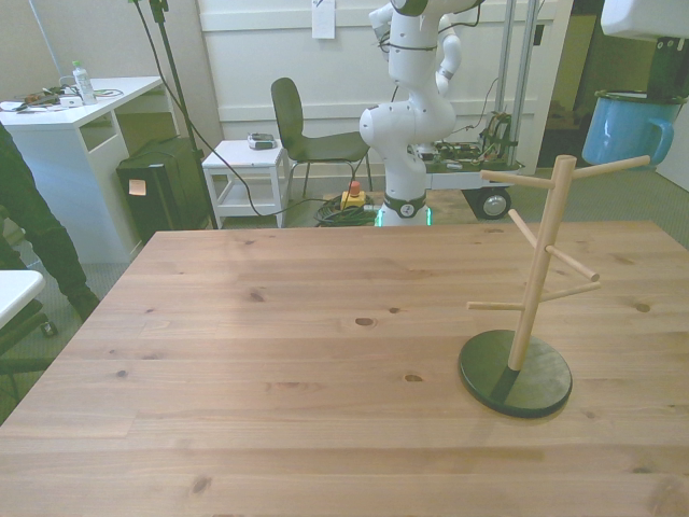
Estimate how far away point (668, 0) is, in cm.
42.6
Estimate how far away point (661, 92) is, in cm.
47.3
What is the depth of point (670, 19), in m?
0.43
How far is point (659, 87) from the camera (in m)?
0.47
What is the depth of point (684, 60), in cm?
45.9
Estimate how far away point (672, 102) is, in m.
0.47
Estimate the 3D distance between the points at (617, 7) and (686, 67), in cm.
11.3
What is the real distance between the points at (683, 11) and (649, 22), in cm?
4.0
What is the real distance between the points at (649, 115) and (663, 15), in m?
0.11
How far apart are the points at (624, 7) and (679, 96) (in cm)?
13.0
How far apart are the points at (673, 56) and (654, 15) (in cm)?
5.7
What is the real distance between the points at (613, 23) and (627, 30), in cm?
1.8
